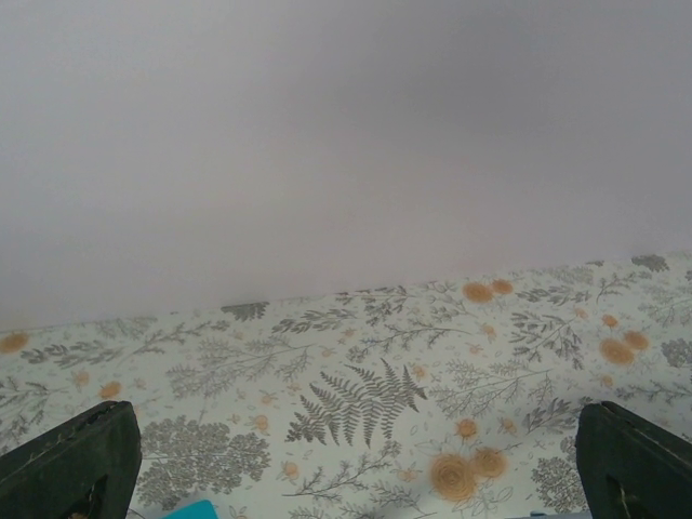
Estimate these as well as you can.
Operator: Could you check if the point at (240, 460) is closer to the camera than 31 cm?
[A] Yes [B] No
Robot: B
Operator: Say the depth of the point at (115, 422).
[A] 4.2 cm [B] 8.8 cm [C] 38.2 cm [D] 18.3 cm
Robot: B
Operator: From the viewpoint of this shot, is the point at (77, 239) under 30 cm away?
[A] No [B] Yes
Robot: A
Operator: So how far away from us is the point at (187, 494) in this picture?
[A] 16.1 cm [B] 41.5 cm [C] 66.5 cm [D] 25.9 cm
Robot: B
